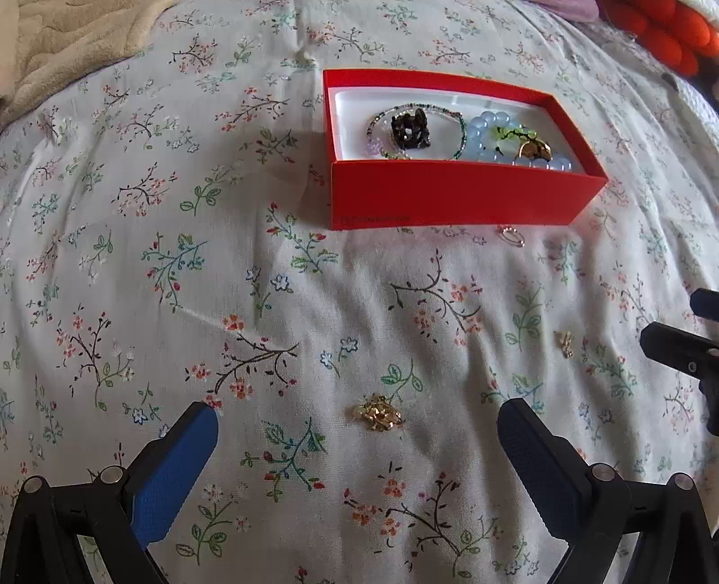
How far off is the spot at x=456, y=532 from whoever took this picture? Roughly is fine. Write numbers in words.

thirteen centimetres

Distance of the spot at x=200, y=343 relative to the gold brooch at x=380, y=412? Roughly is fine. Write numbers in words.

ten centimetres

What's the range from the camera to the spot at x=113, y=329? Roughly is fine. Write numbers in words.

sixteen centimetres

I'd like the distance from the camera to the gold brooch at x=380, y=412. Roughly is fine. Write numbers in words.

sixteen centimetres

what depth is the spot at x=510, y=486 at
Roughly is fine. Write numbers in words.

fourteen centimetres

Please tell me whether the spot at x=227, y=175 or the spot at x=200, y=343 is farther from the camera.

the spot at x=227, y=175

